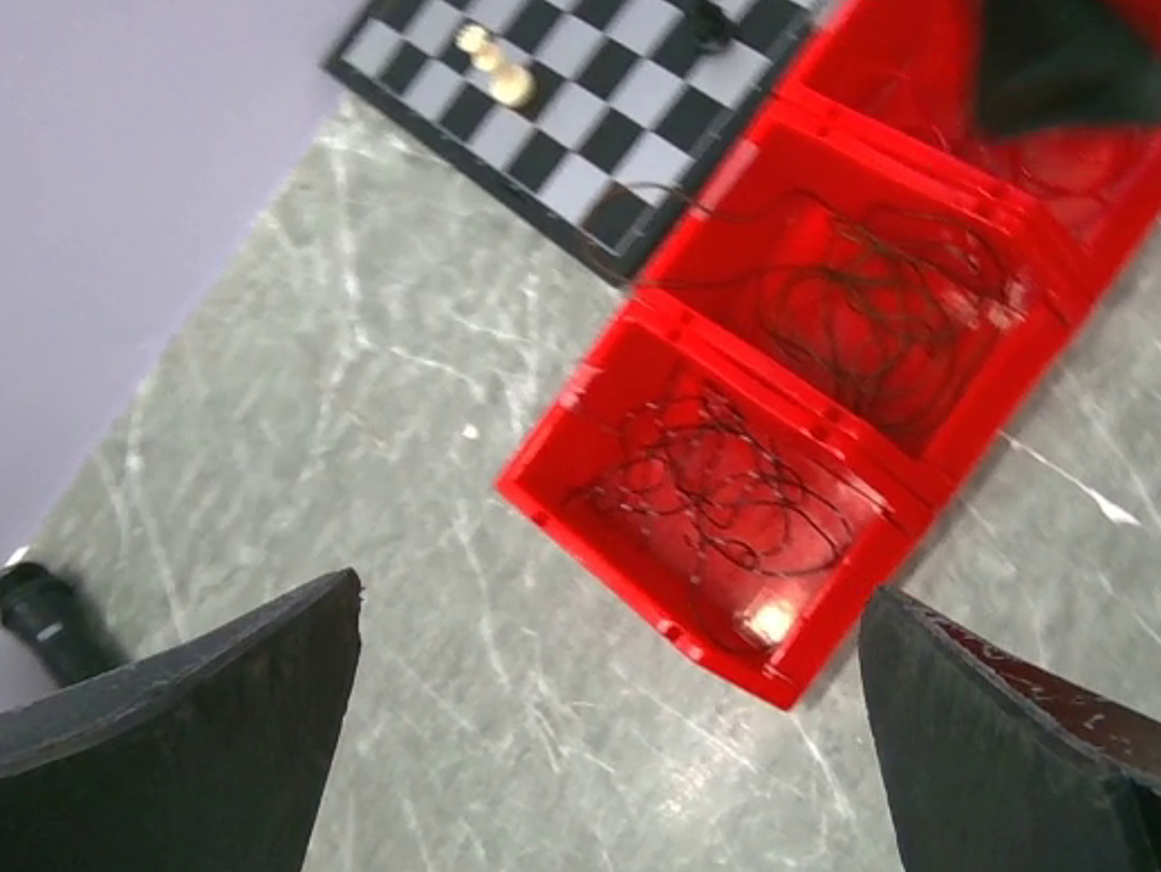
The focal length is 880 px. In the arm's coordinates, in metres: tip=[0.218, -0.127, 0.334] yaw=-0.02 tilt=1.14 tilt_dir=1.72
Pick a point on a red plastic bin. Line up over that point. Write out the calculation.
Red plastic bin: at (742, 525)
Where the gripper would land: (856, 664)
Error right in the image ≈ -0.057 m
Error up in the image ≈ 0.074 m
Image right, in the arm's axes = (cos(yaw), sin(yaw)) = (cos(-0.02), sin(-0.02)) = (1.000, -0.020)
Image up, in the arm's axes = (-sin(yaw), cos(yaw)) = (0.020, 1.000)
Move = error right × image right + error up × image up = -0.057 × (1.000, -0.020) + 0.074 × (0.020, 1.000) = (-0.056, 0.075) m
Goal = tip + move = (0.218, -0.127) + (-0.056, 0.075) = (0.162, -0.052) m
Length of the move = √((-0.056)² + 0.075²) = 0.094 m
Already lined up (within 0.02 m)? 0.094 ≥ 0.02, so no
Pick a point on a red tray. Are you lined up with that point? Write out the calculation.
Red tray: at (767, 267)
Where the gripper would land: (856, 664)
Error right in the image ≈ -0.038 m
Error up in the image ≈ 0.217 m
Image right, in the arm's axes = (cos(yaw), sin(yaw)) = (cos(-0.02), sin(-0.02)) = (1.000, -0.020)
Image up, in the arm's axes = (-sin(yaw), cos(yaw)) = (0.020, 1.000)
Move = error right × image right + error up × image up = -0.038 × (1.000, -0.020) + 0.217 × (0.020, 1.000) = (-0.034, 0.218) m
Goal = tip + move = (0.218, -0.127) + (-0.034, 0.218) = (0.184, 0.091) m
Length of the move = √((-0.034)² + 0.218²) = 0.221 m
Lined up (within 0.02 m)? 0.221 ≥ 0.02, so no
